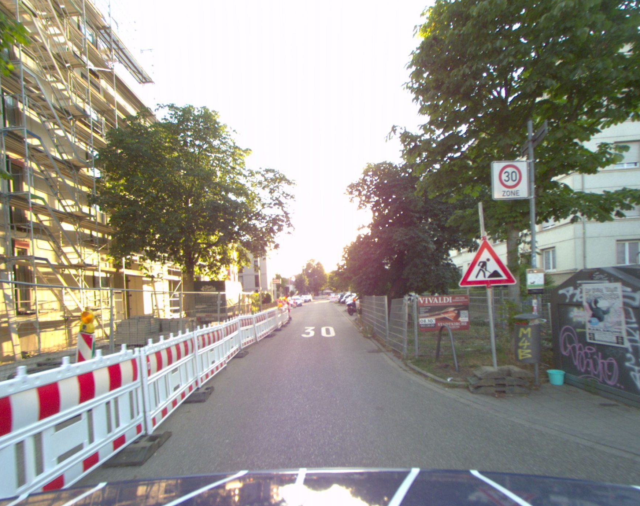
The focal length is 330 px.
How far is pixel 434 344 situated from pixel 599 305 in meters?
6.12

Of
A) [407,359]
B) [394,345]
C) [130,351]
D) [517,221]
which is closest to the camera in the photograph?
[517,221]

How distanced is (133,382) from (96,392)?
559mm

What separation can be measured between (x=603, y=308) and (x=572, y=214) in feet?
8.50

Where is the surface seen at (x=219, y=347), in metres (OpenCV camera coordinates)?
(-2.28, 2.14, 7.24)

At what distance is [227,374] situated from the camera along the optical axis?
7.61m

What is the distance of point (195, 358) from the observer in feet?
18.1

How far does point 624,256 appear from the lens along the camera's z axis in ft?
71.7

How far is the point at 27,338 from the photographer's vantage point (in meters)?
11.5

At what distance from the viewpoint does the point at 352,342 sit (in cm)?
1225

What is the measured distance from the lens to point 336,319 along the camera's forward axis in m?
23.2

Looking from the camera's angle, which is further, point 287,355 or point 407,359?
point 287,355

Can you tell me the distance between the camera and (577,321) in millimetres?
5024

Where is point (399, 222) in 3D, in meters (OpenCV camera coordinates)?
(3.16, -1.13, 13.91)

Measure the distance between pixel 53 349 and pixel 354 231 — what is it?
46.5ft

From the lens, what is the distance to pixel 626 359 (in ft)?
14.1

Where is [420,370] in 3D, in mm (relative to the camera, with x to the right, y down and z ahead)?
(2154, 2537, 7009)

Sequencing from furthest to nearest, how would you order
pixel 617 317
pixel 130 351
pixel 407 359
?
pixel 130 351, pixel 407 359, pixel 617 317

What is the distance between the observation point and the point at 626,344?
4.28m

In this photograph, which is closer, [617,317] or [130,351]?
[617,317]

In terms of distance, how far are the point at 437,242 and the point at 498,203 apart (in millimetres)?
8301

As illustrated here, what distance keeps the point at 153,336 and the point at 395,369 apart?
356 inches
